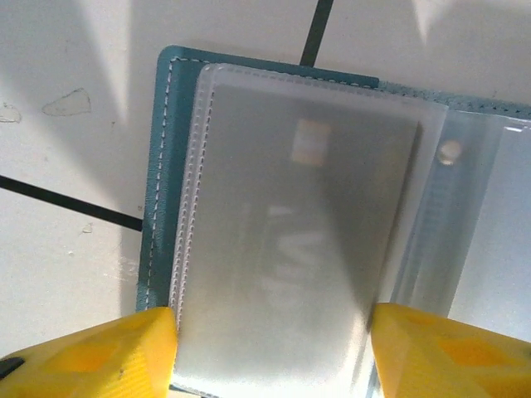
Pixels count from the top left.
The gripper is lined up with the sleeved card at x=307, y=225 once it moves 0.9 centimetres to the right and 2.8 centimetres up.
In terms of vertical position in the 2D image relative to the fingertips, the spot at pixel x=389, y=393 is further down.
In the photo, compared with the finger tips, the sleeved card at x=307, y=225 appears higher.
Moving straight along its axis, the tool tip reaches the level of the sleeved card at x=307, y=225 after 0.8 centimetres.
